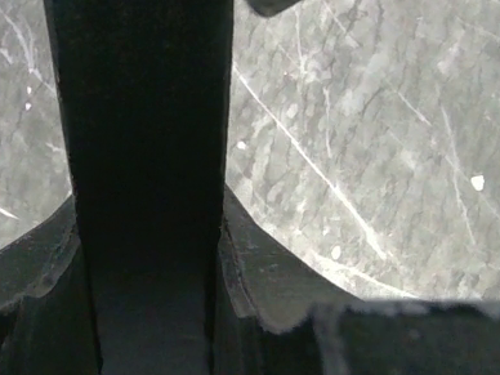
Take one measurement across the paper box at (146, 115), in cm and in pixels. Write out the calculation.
True size ~ 2.4 cm
Endpoints: (62, 122), (227, 109)
Size in the image = sqrt((227 - 62)**2 + (122 - 109)**2) = 166 px
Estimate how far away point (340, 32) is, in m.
0.38
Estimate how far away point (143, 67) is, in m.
0.07
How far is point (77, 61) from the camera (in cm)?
7.4
